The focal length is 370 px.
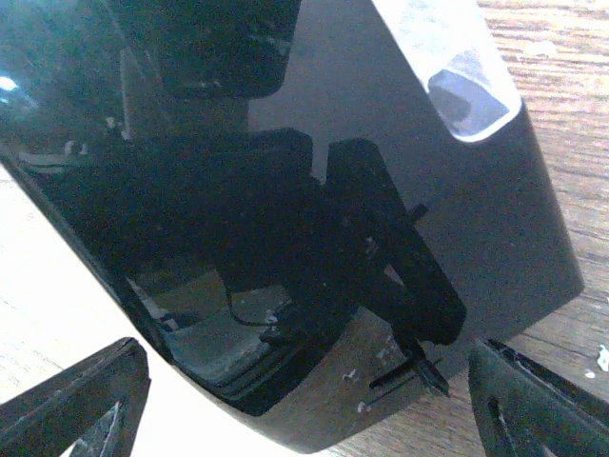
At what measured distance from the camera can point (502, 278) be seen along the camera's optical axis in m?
0.087

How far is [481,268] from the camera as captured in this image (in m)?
0.083

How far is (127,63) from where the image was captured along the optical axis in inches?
1.91

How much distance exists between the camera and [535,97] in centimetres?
16.6

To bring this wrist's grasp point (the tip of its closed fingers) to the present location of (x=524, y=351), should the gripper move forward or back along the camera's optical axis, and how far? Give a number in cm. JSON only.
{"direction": "forward", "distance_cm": 4.0}

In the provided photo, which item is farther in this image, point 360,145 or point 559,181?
point 559,181

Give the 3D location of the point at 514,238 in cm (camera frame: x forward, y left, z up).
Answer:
(8.2, -4.7, -0.2)

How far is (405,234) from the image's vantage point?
0.240 ft

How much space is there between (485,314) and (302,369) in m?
0.047

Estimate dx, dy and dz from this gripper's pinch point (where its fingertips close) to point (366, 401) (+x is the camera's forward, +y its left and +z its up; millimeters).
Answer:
(3, -16, -12)

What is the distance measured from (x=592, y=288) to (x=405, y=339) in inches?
3.74

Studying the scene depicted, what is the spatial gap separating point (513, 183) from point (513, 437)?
2.17 inches

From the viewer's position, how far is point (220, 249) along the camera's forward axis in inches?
2.54

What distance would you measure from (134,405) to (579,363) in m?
0.143

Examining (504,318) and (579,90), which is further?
(579,90)

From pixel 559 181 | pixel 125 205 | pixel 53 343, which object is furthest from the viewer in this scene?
pixel 53 343

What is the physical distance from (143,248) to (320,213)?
0.100 feet

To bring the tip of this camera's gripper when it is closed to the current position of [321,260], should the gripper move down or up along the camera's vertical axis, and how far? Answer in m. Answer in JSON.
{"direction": "up", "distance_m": 0.028}

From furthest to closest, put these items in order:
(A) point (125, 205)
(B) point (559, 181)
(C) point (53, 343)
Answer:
(C) point (53, 343) → (B) point (559, 181) → (A) point (125, 205)

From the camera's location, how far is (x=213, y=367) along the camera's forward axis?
0.249 ft

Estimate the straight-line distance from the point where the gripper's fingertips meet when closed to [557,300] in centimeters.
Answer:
6.8

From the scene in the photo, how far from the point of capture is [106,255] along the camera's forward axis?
6.0 centimetres

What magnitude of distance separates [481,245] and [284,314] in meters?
0.044

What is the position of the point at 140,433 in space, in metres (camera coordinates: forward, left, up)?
(0.169, 0.075, -0.094)

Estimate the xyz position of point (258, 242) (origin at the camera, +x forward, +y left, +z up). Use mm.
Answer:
(66, 8, -2)

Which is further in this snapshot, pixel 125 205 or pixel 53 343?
pixel 53 343

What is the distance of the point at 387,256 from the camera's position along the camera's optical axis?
0.245 feet
